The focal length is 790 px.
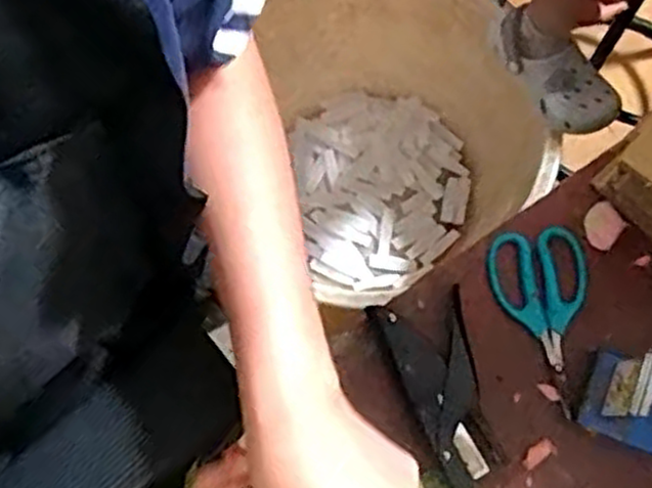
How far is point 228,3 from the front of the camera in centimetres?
38.2

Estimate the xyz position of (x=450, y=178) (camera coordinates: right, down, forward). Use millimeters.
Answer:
(238, -125, 1507)

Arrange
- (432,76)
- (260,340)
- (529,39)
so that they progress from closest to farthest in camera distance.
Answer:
(260,340), (529,39), (432,76)

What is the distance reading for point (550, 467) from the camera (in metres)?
0.594

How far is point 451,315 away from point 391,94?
97.7 centimetres

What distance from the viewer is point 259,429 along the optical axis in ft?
1.288

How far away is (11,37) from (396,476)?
0.277 meters

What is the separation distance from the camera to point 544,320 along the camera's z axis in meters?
0.613

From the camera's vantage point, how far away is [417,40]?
1.443 metres

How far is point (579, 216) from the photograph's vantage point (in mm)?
635

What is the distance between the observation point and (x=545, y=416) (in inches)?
23.78

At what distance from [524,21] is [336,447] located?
0.844 metres

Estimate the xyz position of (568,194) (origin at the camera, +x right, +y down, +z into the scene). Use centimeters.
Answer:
(19.8, -4.0, 63.9)

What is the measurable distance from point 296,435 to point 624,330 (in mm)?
349

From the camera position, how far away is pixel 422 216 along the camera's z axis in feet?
4.925

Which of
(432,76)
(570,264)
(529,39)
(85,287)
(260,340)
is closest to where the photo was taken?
(85,287)

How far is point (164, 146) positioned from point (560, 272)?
42.3 centimetres

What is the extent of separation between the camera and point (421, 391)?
0.602 metres

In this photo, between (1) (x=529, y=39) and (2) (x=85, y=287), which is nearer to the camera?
(2) (x=85, y=287)

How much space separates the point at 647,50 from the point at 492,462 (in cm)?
120.9

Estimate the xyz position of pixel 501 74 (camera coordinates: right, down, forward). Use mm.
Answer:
(302, -293, 1364)

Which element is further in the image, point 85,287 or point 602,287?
point 602,287

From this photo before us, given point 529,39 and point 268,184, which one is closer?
point 268,184
